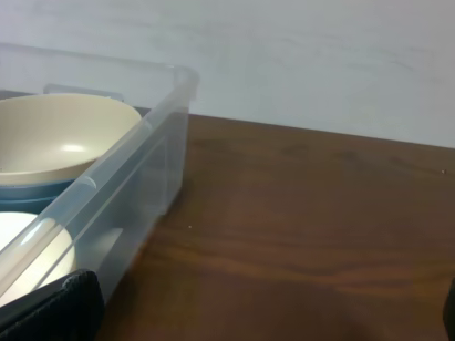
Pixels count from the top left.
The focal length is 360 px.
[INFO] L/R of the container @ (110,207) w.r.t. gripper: left
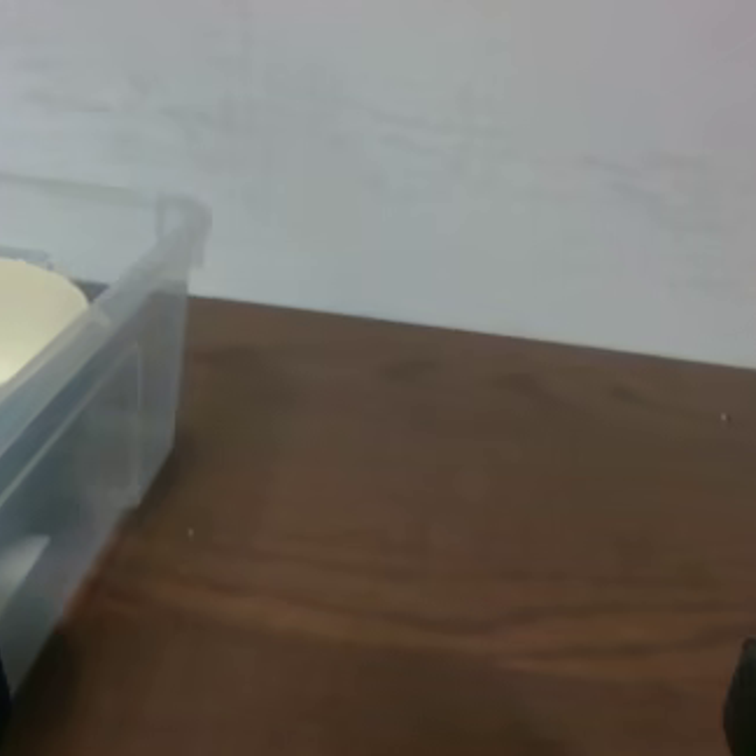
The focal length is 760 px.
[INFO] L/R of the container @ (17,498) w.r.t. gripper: left
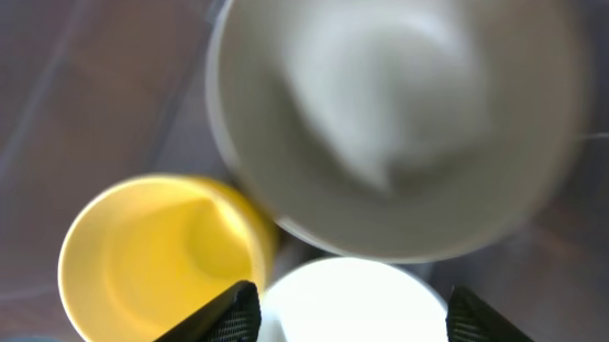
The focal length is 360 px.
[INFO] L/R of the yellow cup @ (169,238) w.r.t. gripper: left
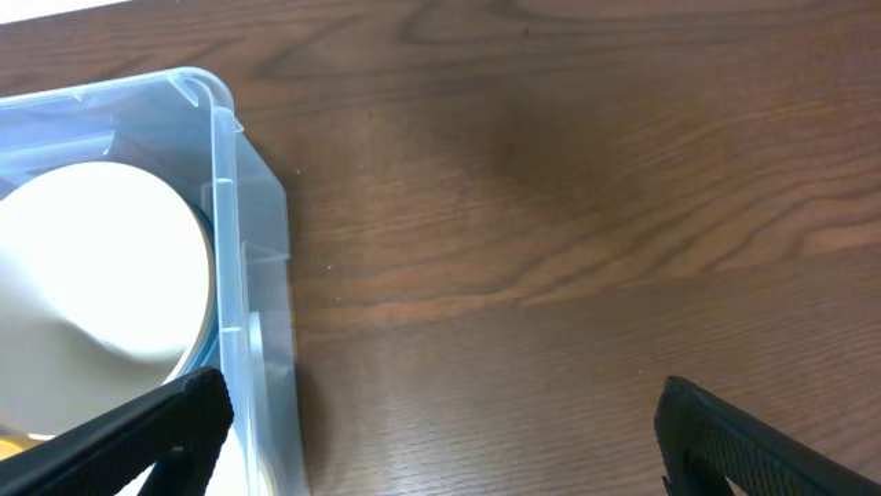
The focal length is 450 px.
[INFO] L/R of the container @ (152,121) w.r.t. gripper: left
